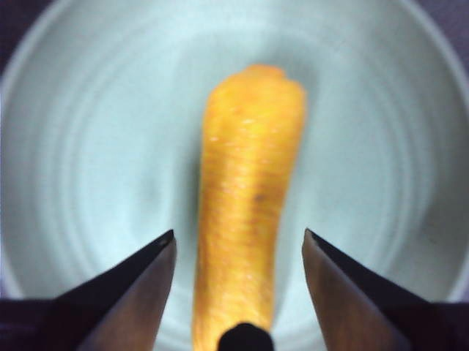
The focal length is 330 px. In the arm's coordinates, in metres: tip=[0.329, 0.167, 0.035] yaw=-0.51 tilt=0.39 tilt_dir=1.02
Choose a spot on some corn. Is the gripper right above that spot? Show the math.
Corn: at (245, 212)
Where the gripper would land: (239, 238)
Offset right in the image ≈ 0.001 m
Offset up in the image ≈ 0.012 m
Image right, in the arm's axes = (cos(yaw), sin(yaw)) = (cos(-0.51), sin(-0.51)) = (0.873, -0.488)
Image up, in the arm's axes = (-sin(yaw), cos(yaw)) = (0.488, 0.873)
Move = offset right · image right + offset up · image up = 0.001 · (0.873, -0.488) + 0.012 · (0.488, 0.873) = (0.007, 0.010) m
Target = tip + move = (0.329, 0.167) + (0.007, 0.010) = (0.336, 0.177) m
Length of the move = √(0.007² + 0.010²) = 0.012 m
Lined up (within 0.02 m)? 0.012 < 0.02, so yes
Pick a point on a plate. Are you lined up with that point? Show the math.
Plate: at (88, 146)
Where the gripper would land: (239, 238)
Offset right in the image ≈ -0.068 m
Offset up in the image ≈ 0.038 m
Image right, in the arm's axes = (cos(yaw), sin(yaw)) = (cos(-0.51), sin(-0.51)) = (0.873, -0.488)
Image up, in the arm's axes = (-sin(yaw), cos(yaw)) = (0.488, 0.873)
Move = offset right · image right + offset up · image up = -0.068 · (0.873, -0.488) + 0.038 · (0.488, 0.873) = (-0.041, 0.066) m
Target = tip + move = (0.329, 0.167) + (-0.041, 0.066) = (0.288, 0.233) m
Length of the move = √((-0.041)² + 0.066²) = 0.078 m
Lined up (within 0.02 m)? 0.078 ≥ 0.02, so no
